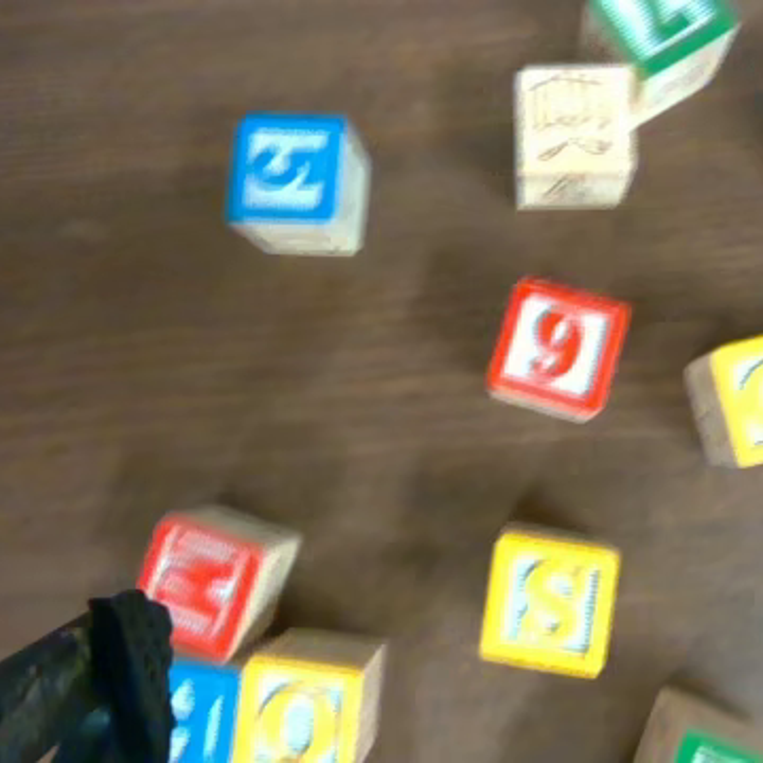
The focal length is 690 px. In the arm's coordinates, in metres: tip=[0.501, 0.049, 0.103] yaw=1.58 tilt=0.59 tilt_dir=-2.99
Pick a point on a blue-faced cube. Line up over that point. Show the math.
Blue-faced cube: pixel (302, 162)
Going straight down, the gripper lands at: (508, 556)
Offset right in the image: about -0.059 m
Offset up in the image: about 0.107 m
Image right, in the arm's axes = (cos(yaw), sin(yaw)) = (cos(1.58), sin(1.58)) = (-0.009, 1.000)
Image up, in the arm's axes = (-sin(yaw), cos(yaw)) = (-1.000, -0.009)
Move = offset right * image right + offset up * image up = -0.059 * (-0.009, 1.000) + 0.107 * (-1.000, -0.009) = (-0.106, -0.060) m
New position = tip + move = (0.501, 0.049) + (-0.106, -0.060) = (0.395, -0.011) m
Length of the move = sqrt((-0.106)^2 + (-0.060)^2) = 0.122 m
Lined up before moving (within 0.02 m)? 0.122 >= 0.02, so no
